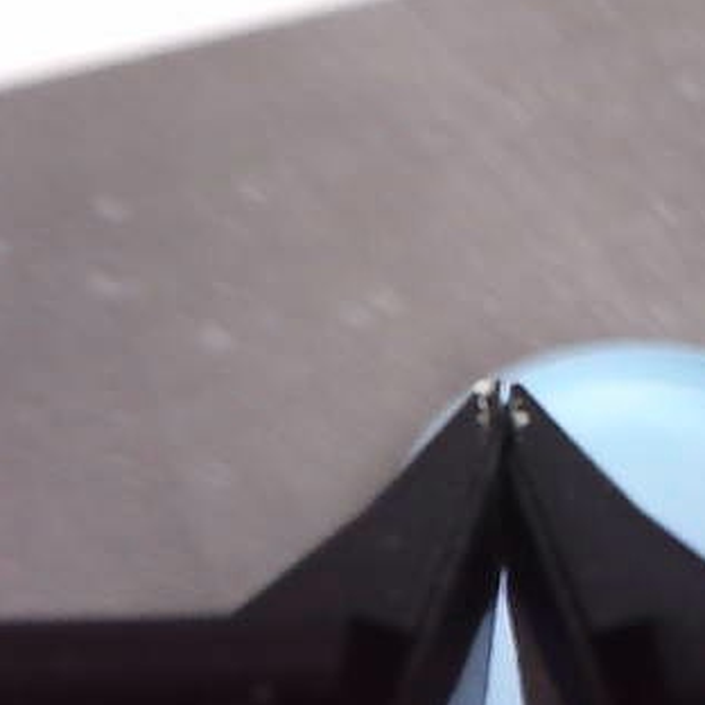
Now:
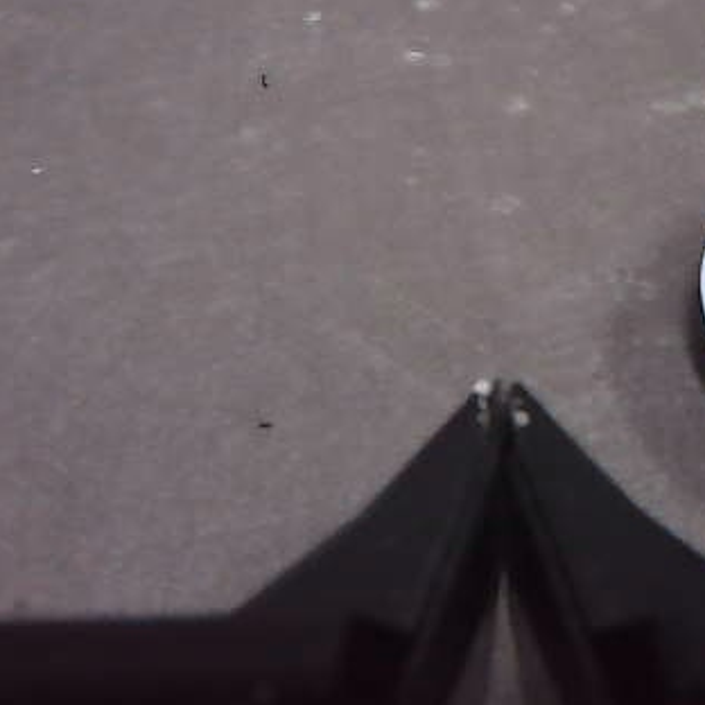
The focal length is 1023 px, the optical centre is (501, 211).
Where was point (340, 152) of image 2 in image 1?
[49, 438]
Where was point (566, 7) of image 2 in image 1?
[252, 197]
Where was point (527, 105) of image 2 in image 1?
[226, 337]
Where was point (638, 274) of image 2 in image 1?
hidden
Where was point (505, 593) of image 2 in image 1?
on the gripper
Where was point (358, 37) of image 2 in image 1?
[48, 271]
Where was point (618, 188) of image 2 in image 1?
[319, 433]
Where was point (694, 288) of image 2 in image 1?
hidden
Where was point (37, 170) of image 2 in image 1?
out of view
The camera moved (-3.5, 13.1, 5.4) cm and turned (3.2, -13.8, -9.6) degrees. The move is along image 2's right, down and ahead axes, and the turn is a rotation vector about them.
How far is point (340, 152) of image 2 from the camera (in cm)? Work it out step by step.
In image 1: (49, 438)
Lens distortion: small
With the camera's turn undone = (49, 438) rotated by (-3.2, 13.8, 9.6) degrees = (282, 425)
Shift in y = 425 - 152 = 273 px
Pixels from centre = 425 - 211 = 214 px
Depth = (focal length · move down - pixels from centre · move ahead) / shift = (1023 · 13.1 - 214 · 5.4) / 273 = (13401.3 - 1155.6) / 273 = 12245.7 / 273 = 44.9 cm
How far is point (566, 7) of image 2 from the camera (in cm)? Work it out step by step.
In image 1: (252, 197)
Lens distortion: small
With the camera's turn undone = (252, 197) rotated by (-3.2, 13.8, 9.6) degrees = (503, 234)
Shift in y = 234 - 7 = 227 px
Pixels from centre = 234 - 211 = 23 px
Depth = (focal length · move down - pixels from centre · move ahead) / shift = (1023 · 13.1 - 23 · 5.4) / 227 = (13401.3 - 124.2) / 227 = 13277.1 / 227 = 58.5 cm
